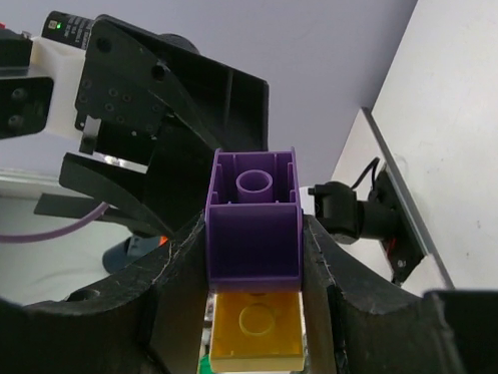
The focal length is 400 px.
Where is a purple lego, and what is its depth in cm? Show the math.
Position in the image: (253, 213)
Endpoints: (205, 220), (302, 220)
Apparent span = 302 - 205 = 97 px
Actual span ~ 3.1 cm
Depth = focal length * actual span / apparent span = 400 * 3.1 / 97 = 12.8 cm
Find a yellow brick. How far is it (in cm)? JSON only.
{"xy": [257, 335], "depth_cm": 13.5}
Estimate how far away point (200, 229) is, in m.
0.122
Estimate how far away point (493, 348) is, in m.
0.031
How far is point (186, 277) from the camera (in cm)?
9.8
